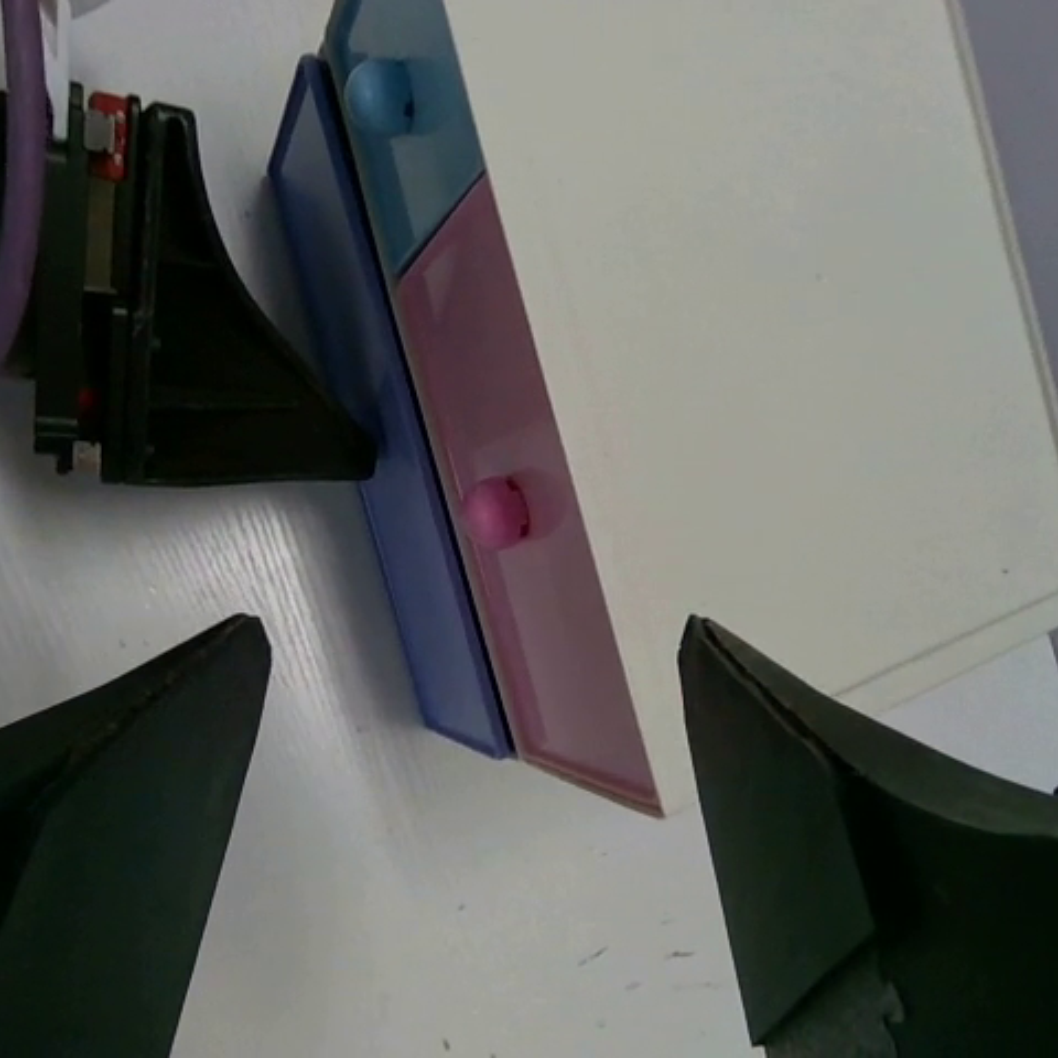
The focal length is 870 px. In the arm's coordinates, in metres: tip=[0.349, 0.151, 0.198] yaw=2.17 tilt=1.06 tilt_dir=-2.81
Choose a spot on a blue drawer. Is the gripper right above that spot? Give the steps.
Blue drawer: at (314, 181)
Spot straight below the gripper: (278, 637)
Gap right in the image: about -0.004 m
Gap up in the image: about 0.147 m
Image right, in the arm's axes = (cos(yaw), sin(yaw)) = (cos(2.17), sin(2.17)) = (-0.564, 0.826)
Image up, in the arm's axes = (-sin(yaw), cos(yaw)) = (-0.826, -0.564)
Move = gap right * image right + gap up * image up = -0.004 * (-0.564, 0.826) + 0.147 * (-0.826, -0.564) = (-0.119, -0.086) m
New position = tip + move = (0.349, 0.151) + (-0.119, -0.086) = (0.230, 0.065) m
Length of the move = sqrt((-0.119)^2 + (-0.086)^2) = 0.147 m
Lined up (within 0.02 m)? 0.147 >= 0.02, so no
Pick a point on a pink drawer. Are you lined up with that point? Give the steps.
Pink drawer: at (470, 347)
Spot straight below the gripper: (278, 637)
Gap right in the image: about 0.024 m
Gap up in the image: about 0.074 m
Image right, in the arm's axes = (cos(yaw), sin(yaw)) = (cos(2.17), sin(2.17)) = (-0.564, 0.826)
Image up, in the arm's axes = (-sin(yaw), cos(yaw)) = (-0.826, -0.564)
Move = gap right * image right + gap up * image up = 0.024 * (-0.564, 0.826) + 0.074 * (-0.826, -0.564) = (-0.075, -0.022) m
New position = tip + move = (0.349, 0.151) + (-0.075, -0.022) = (0.274, 0.129) m
Length of the move = sqrt((-0.075)^2 + (-0.022)^2) = 0.078 m
Lined up (within 0.02 m)? 0.078 >= 0.02, so no
